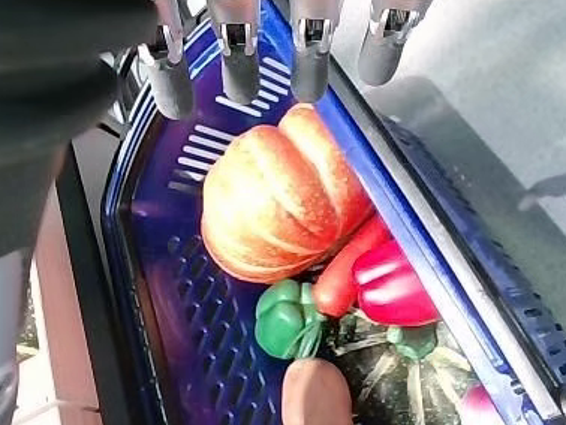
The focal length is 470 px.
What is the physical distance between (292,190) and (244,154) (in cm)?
5.7

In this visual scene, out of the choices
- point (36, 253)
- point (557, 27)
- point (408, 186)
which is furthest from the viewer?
point (557, 27)

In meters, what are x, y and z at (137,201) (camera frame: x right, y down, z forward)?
(-0.161, -0.013, 0.516)

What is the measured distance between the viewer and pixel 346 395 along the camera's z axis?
0.466m

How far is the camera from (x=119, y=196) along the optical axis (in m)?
0.501

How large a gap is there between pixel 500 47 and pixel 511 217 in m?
0.215

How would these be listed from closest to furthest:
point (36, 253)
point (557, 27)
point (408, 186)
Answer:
point (408, 186)
point (36, 253)
point (557, 27)

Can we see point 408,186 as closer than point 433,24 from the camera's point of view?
Yes

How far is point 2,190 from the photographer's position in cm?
5.5

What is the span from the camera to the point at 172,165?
20.38 inches

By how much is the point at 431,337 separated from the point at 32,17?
0.464 meters

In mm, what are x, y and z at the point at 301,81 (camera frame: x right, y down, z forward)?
(6, -46, 164)

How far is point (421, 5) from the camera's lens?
13.2 cm

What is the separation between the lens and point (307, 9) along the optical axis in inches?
5.30

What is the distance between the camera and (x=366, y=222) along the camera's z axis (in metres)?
0.466

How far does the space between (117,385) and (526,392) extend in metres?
0.308

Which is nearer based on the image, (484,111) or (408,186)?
(408,186)

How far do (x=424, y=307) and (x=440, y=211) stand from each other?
6.17 inches

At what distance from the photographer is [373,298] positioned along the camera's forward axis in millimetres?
422

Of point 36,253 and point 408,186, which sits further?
point 36,253

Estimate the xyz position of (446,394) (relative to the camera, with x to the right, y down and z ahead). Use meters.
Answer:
(0.151, 0.168, 0.442)

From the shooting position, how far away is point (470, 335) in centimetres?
25.7

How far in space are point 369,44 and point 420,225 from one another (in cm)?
14.8
